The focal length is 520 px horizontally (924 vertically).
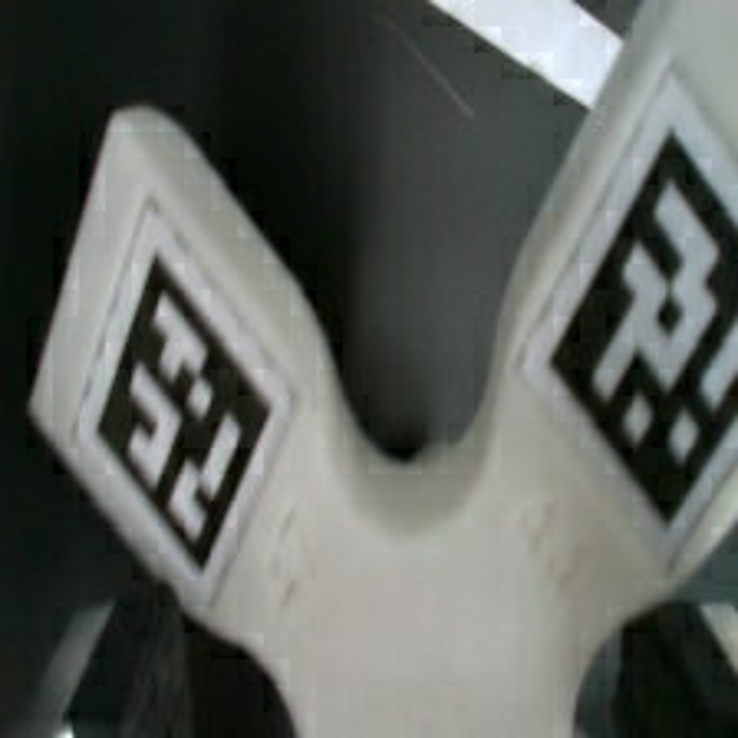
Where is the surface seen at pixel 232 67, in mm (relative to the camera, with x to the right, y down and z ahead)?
(-25, -29, 91)

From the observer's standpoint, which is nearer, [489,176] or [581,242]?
[581,242]

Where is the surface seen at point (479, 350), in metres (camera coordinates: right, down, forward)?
(0.024, -0.002, 0.119)

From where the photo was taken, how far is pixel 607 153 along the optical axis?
0.060 meters

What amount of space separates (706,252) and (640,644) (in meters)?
0.036

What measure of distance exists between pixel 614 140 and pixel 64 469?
3.48 inches

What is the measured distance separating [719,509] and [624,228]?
0.079 feet

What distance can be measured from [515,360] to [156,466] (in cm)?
5.2

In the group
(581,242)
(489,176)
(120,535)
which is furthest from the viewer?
(489,176)

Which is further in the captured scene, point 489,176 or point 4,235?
point 489,176

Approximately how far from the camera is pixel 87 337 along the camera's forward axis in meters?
0.075

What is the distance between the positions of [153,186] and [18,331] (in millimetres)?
32

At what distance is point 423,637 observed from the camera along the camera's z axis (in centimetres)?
7.6

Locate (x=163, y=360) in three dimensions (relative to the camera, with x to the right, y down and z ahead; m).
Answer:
(-0.030, 0.000, 0.074)

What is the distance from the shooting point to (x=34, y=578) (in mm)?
88

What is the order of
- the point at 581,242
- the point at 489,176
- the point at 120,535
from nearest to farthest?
the point at 581,242
the point at 120,535
the point at 489,176

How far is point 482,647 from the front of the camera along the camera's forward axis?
0.244 feet

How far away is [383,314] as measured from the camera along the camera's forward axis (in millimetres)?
108

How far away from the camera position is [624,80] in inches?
2.44

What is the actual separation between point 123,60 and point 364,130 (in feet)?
0.139

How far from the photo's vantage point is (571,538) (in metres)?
0.069

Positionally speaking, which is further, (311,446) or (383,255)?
(383,255)

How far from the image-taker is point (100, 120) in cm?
8.4
